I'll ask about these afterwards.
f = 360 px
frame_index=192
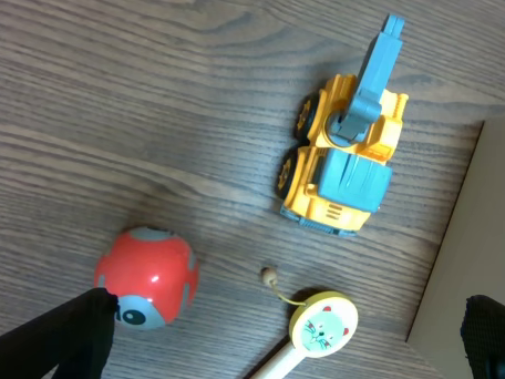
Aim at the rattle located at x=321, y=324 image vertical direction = down
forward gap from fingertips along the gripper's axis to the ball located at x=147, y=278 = 7.7 centimeters
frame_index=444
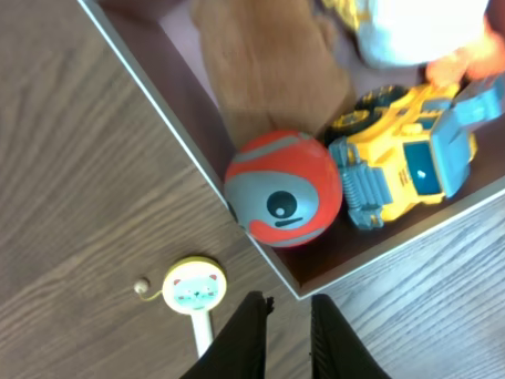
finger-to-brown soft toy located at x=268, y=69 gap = 12.0 centimeters
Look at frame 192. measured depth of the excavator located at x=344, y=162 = 19.8 centimeters
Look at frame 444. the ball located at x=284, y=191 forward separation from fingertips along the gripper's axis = 6.9 centimeters
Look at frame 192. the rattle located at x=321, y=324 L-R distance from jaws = right: 2.2 centimeters
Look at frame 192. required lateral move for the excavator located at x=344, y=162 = right
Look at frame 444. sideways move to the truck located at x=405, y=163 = right: 5.9 centimeters
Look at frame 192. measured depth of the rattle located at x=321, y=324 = 24.7 centimeters
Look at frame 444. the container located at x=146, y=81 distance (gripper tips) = 13.7 centimeters
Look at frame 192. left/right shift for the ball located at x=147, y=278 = left: 7.5 centimeters
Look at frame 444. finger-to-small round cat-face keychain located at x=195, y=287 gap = 21.5 centimeters
